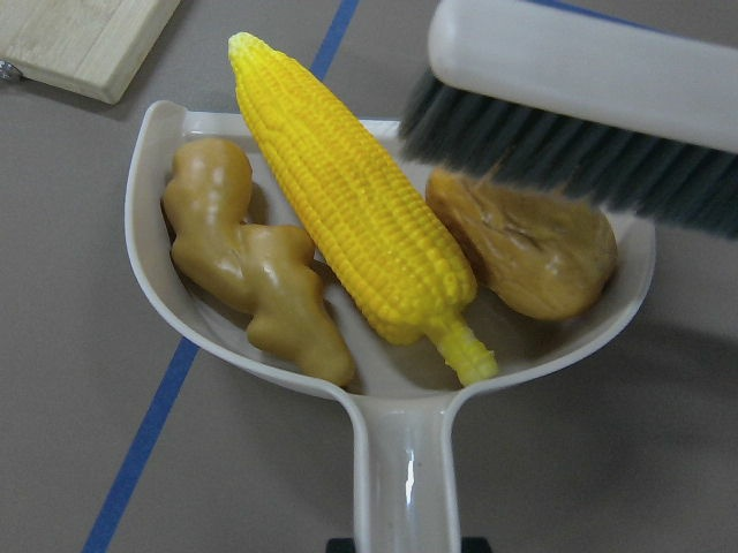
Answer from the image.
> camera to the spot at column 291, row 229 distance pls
237 millimetres.
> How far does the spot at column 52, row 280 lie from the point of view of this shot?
270 millimetres.
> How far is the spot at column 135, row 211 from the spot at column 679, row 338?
258 millimetres.
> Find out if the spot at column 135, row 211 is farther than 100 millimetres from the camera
Yes.
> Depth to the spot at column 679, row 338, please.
260 millimetres.
